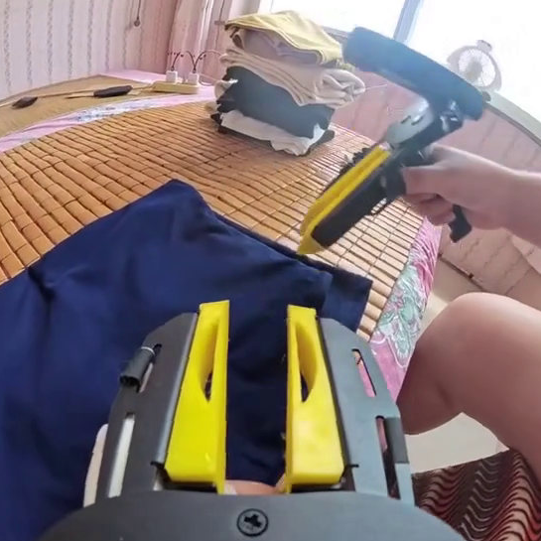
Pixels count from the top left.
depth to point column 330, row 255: 44.5 centimetres.
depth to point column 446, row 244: 179.6 centimetres.
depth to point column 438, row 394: 40.1 centimetres.
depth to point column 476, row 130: 130.9 centimetres.
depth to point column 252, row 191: 54.7 centimetres.
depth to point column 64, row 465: 14.7 centimetres.
